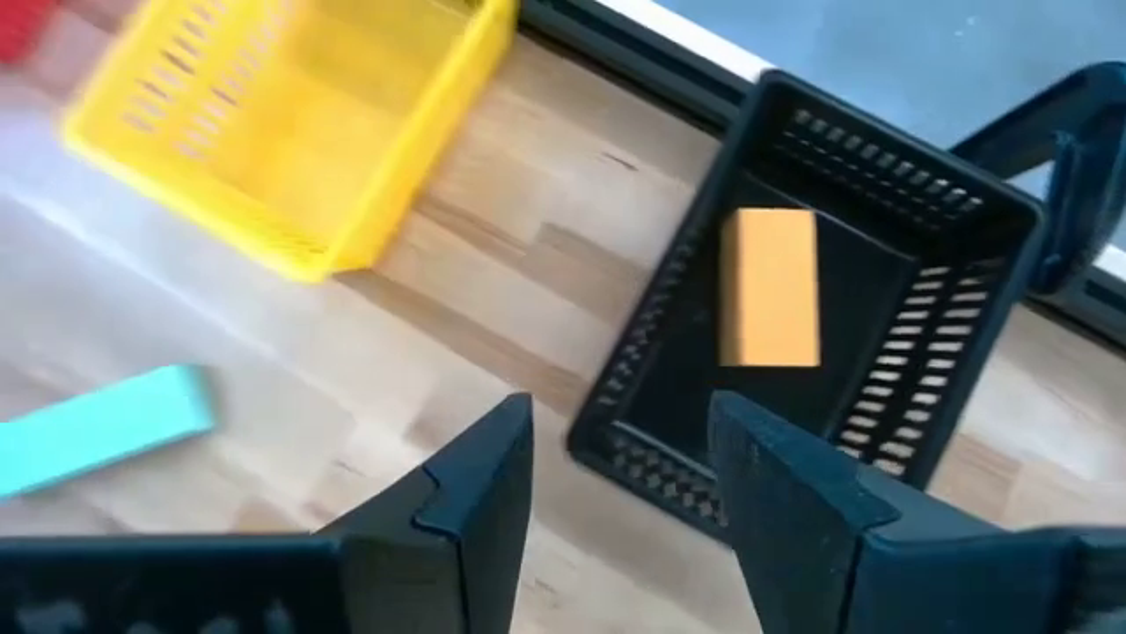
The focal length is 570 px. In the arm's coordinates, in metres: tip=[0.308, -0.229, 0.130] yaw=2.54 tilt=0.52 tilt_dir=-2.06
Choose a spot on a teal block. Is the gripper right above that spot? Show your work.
Teal block: at (76, 437)
Going straight down, the gripper lands at: (619, 412)
Gap right in the picture: about -0.222 m
Gap up in the picture: about -0.013 m
Picture right, in the arm's axes = (cos(yaw), sin(yaw)) = (cos(2.54), sin(2.54)) = (-0.824, 0.566)
Picture up, in the arm's axes = (-sin(yaw), cos(yaw)) = (-0.566, -0.824)
Move = gap right * picture right + gap up * picture up = -0.222 * (-0.824, 0.566) + (-0.013) * (-0.566, -0.824) = (0.190, -0.115) m
New position = tip + move = (0.308, -0.229) + (0.190, -0.115) = (0.498, -0.344) m
Distance to move = sqrt(0.190^2 + (-0.115)^2) = 0.222 m
Lined up (within 0.02 m)? 0.222 >= 0.02, so no
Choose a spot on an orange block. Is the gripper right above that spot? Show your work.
Orange block: at (767, 258)
Going straight down, the gripper lands at: (619, 412)
Gap right in the picture: about 0.056 m
Gap up in the picture: about 0.058 m
Picture right, in the arm's axes = (cos(yaw), sin(yaw)) = (cos(2.54), sin(2.54)) = (-0.824, 0.566)
Picture up, in the arm's axes = (-sin(yaw), cos(yaw)) = (-0.566, -0.824)
Move = gap right * picture right + gap up * picture up = 0.056 * (-0.824, 0.566) + 0.058 * (-0.566, -0.824) = (-0.079, -0.016) m
New position = tip + move = (0.308, -0.229) + (-0.079, -0.016) = (0.229, -0.245) m
Distance to move = sqrt((-0.079)^2 + (-0.016)^2) = 0.081 m
Lined up (within 0.02 m)? 0.081 >= 0.02, so no
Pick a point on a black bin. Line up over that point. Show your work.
Black bin: at (928, 229)
Going straight down, the gripper lands at: (619, 412)
Gap right in the picture: about 0.125 m
Gap up in the picture: about 0.074 m
Picture right, in the arm's axes = (cos(yaw), sin(yaw)) = (cos(2.54), sin(2.54)) = (-0.824, 0.566)
Picture up, in the arm's axes = (-sin(yaw), cos(yaw)) = (-0.566, -0.824)
Move = gap right * picture right + gap up * picture up = 0.125 * (-0.824, 0.566) + 0.074 * (-0.566, -0.824) = (-0.145, 0.010) m
New position = tip + move = (0.308, -0.229) + (-0.145, 0.010) = (0.163, -0.219) m
Distance to move = sqrt((-0.145)^2 + 0.010^2) = 0.145 m
Lined up already (within 0.02 m)? 0.145 >= 0.02, so no
